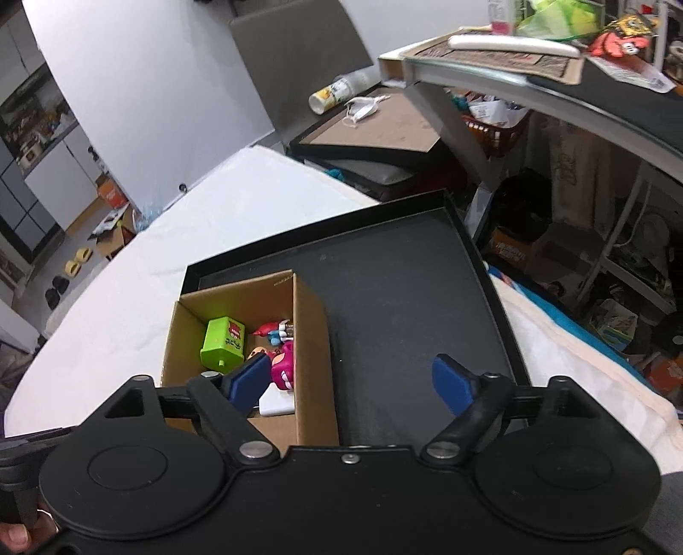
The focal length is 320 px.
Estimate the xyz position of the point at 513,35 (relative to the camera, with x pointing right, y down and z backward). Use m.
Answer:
(0.219, -0.332, -0.289)

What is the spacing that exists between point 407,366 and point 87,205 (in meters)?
2.813

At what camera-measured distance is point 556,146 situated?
470mm

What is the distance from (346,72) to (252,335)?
814 mm

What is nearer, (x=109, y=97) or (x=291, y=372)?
(x=291, y=372)

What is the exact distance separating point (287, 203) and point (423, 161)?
24.4cm

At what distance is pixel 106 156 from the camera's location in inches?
42.04

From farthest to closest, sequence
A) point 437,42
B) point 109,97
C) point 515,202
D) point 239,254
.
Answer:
1. point 109,97
2. point 515,202
3. point 239,254
4. point 437,42

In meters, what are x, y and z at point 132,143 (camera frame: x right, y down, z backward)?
(-1.026, -0.650, -1.135)

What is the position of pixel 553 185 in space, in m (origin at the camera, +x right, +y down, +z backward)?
(0.404, -0.190, -0.521)

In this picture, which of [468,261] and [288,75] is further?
[288,75]

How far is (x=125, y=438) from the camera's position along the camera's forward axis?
0.050 metres

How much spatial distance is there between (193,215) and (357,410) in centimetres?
52.3

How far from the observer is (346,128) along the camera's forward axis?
699mm

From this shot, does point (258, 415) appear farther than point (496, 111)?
No

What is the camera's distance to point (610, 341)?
0.468m

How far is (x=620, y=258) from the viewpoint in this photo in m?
0.487

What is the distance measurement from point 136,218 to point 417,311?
146.2cm

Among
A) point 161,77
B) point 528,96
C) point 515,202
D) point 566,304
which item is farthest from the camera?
point 161,77

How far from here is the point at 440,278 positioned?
1.204 ft

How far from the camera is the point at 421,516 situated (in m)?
0.040

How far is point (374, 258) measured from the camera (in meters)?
0.405

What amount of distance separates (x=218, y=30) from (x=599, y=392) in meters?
1.806
